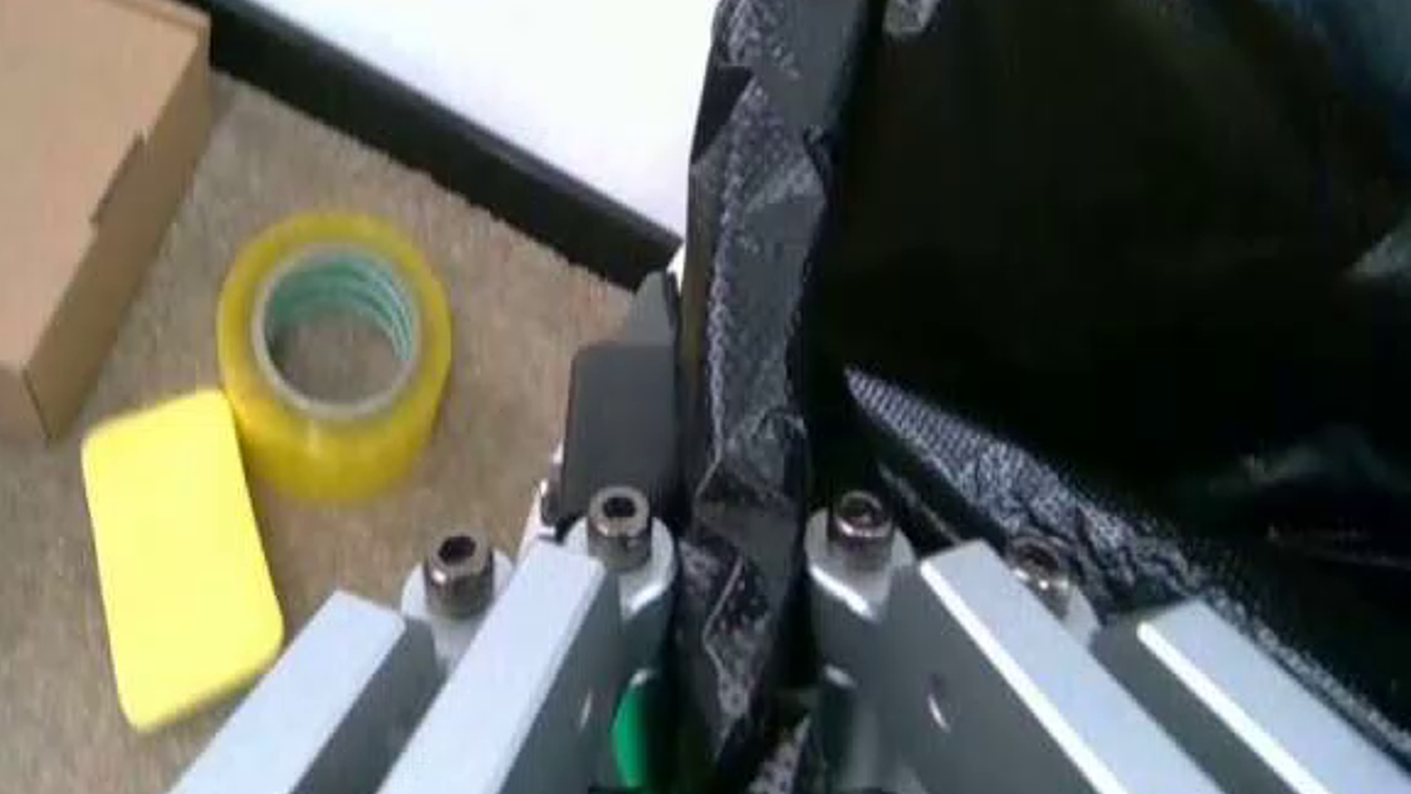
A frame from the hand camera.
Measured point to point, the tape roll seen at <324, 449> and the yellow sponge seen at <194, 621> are 3 in apart.
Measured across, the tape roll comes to 5 in.
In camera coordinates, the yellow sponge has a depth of 14 in.
